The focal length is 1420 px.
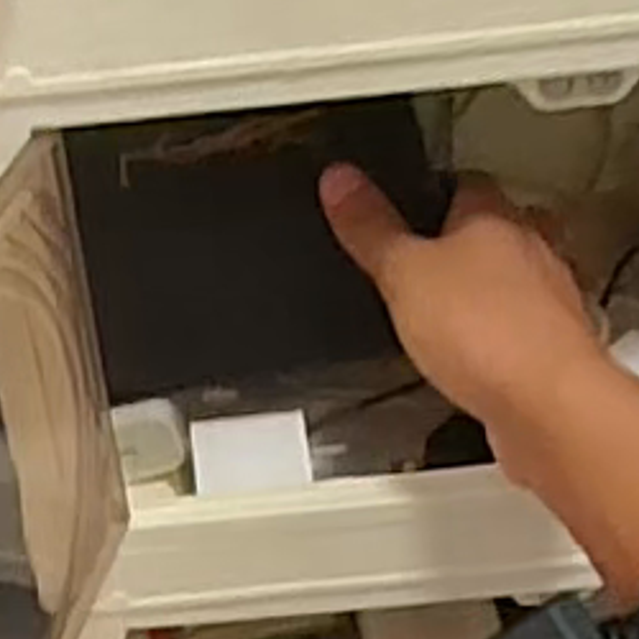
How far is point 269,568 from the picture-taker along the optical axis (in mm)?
502

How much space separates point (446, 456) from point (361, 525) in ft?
0.145

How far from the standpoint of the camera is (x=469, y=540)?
500mm

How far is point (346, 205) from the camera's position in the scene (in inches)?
19.04

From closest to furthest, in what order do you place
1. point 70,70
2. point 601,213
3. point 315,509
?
point 70,70, point 315,509, point 601,213

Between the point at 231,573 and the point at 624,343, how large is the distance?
17.6cm

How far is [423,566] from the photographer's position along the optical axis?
0.503 metres

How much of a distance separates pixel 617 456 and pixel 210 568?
0.566 feet

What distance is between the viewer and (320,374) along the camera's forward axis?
0.587 meters

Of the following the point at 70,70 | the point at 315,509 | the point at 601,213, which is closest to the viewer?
the point at 70,70

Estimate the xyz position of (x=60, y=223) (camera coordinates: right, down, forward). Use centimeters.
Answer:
(-7.6, -2.8, 41.1)

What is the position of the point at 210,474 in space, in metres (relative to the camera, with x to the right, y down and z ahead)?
(-0.039, 0.055, 0.506)

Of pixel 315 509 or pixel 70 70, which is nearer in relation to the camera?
pixel 70 70

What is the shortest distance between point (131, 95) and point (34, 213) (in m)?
0.044

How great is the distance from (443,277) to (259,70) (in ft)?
0.305

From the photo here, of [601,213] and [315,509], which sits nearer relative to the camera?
[315,509]

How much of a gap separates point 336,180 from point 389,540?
127 mm

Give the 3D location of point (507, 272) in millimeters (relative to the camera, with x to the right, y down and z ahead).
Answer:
(56, -14, 435)

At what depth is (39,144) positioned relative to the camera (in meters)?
0.397

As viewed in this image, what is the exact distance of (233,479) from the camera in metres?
0.506

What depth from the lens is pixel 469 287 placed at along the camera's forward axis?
43.9cm

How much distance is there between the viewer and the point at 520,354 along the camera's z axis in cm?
41.7
